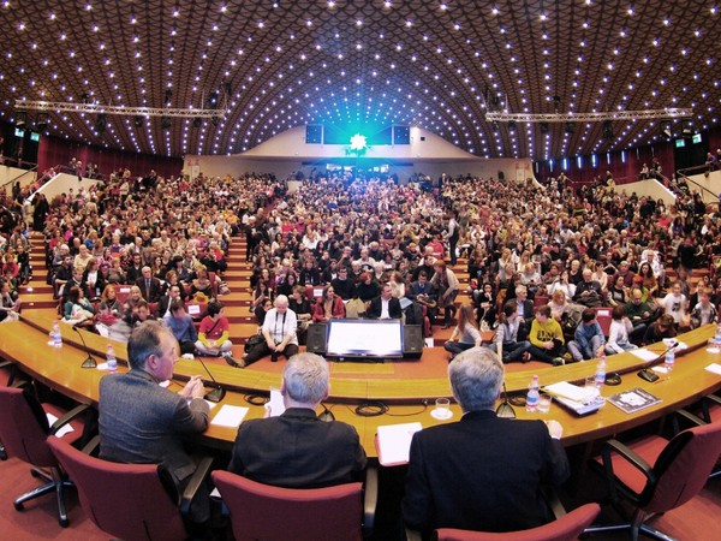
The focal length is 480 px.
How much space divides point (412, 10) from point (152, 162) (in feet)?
76.8

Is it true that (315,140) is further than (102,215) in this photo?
Yes

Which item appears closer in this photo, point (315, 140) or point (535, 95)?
point (535, 95)

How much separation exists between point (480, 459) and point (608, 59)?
16.4m

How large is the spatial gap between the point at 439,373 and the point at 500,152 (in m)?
27.3

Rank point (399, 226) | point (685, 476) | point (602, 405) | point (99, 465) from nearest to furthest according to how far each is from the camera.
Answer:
point (99, 465), point (685, 476), point (602, 405), point (399, 226)

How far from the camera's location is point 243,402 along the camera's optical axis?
3318 mm

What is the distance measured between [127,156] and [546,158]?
26479 millimetres

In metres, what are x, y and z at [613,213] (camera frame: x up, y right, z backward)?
(1.90, 8.43, -16.03)

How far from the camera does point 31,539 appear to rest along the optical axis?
2.88m

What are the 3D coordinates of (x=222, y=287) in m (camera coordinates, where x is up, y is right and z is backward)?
(-0.35, -2.80, -9.79)

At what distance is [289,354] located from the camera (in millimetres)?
6238

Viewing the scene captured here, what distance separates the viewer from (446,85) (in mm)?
20891

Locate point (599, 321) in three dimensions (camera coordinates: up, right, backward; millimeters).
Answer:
(-719, 3359, -6777)

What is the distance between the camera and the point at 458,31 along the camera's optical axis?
15141 mm

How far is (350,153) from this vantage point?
31891 mm

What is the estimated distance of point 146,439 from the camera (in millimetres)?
2449

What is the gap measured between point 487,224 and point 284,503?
44.1ft

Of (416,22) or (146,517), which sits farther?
(416,22)

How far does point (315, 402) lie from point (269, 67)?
19231 millimetres

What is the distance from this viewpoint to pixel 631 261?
31.6 ft

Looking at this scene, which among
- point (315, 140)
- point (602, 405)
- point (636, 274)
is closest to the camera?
point (602, 405)

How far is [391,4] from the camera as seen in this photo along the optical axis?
13.8 meters
